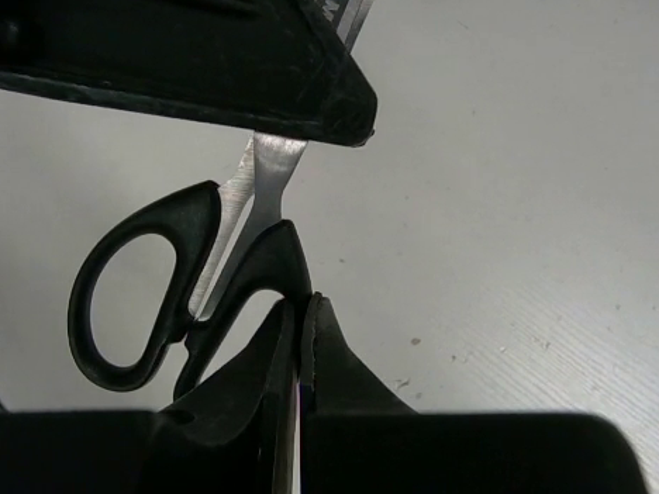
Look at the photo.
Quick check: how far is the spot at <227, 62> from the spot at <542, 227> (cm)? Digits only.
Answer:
29.9
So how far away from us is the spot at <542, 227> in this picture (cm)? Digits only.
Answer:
36.4
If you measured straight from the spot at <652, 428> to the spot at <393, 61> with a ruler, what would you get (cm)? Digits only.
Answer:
30.0
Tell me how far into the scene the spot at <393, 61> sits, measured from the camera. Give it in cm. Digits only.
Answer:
42.4
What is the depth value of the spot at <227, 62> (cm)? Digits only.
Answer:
11.4
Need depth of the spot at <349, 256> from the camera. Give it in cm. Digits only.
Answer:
36.7
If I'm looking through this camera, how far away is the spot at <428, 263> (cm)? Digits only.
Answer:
36.1
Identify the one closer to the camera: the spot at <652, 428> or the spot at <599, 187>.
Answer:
spot at <652, 428>
